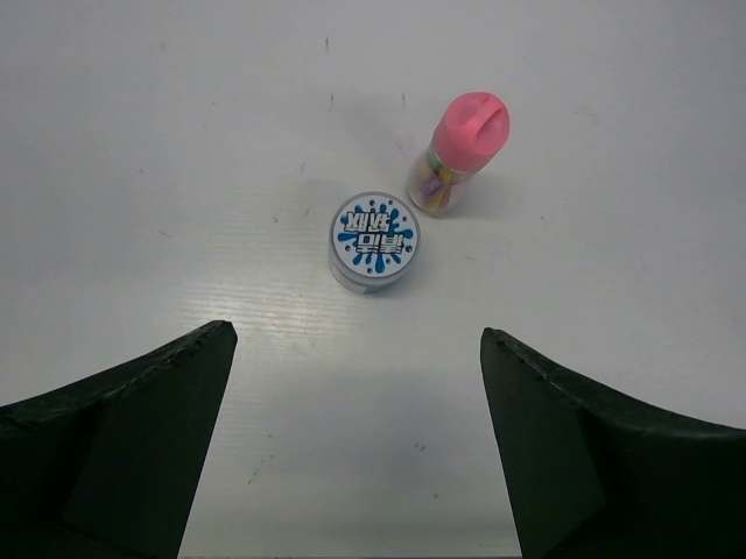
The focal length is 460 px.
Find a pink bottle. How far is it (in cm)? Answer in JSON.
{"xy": [472, 128], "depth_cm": 26.8}
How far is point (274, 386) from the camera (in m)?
0.359
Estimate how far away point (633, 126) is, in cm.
42.8
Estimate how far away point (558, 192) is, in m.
0.409
